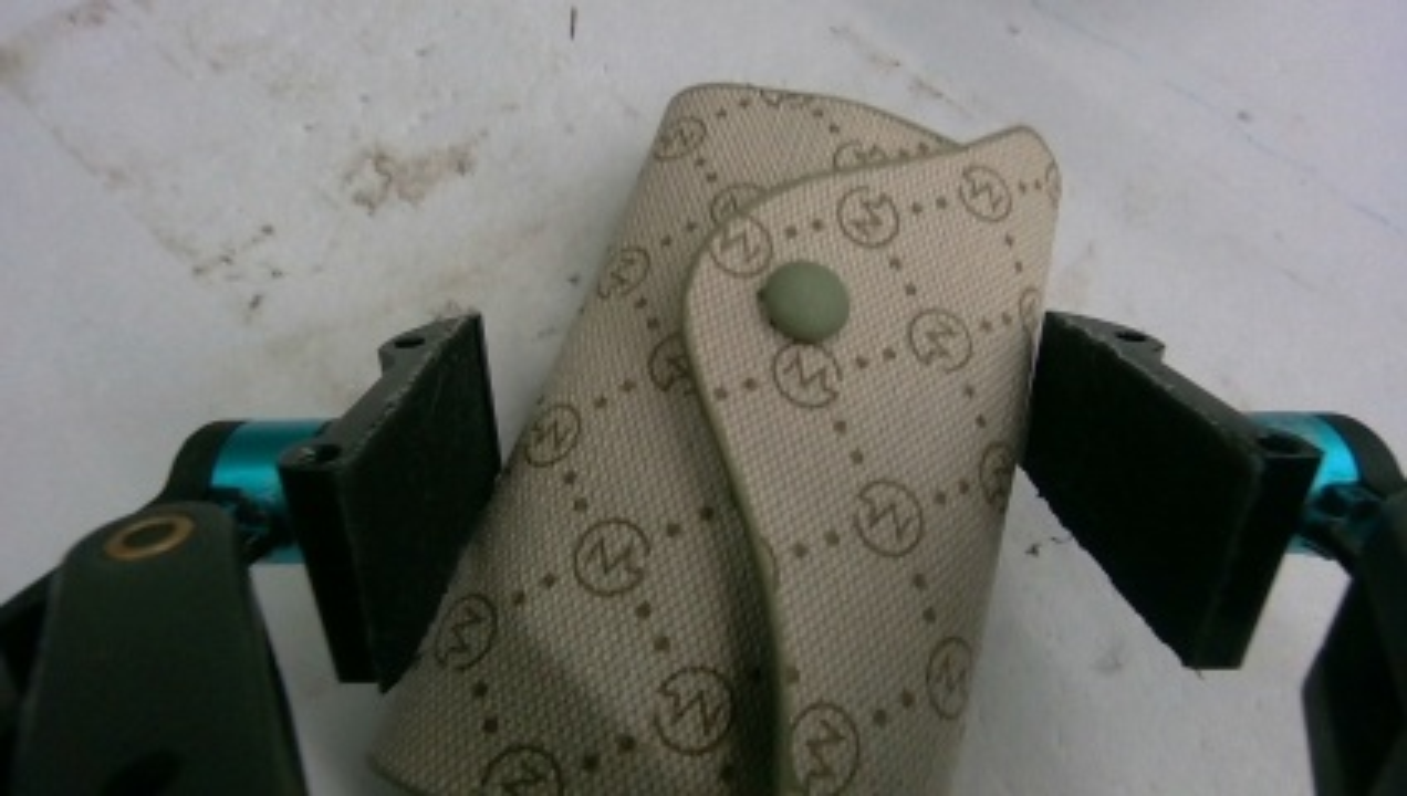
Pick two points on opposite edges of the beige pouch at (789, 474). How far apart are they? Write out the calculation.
Physical size ≈ 5.7 cm
Edges: (532, 422), (1000, 517)
Size in pixels = √((1000 − 532)² + (517 − 422)²) = 478 px
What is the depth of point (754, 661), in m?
0.07
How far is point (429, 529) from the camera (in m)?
0.07
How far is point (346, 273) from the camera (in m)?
0.12
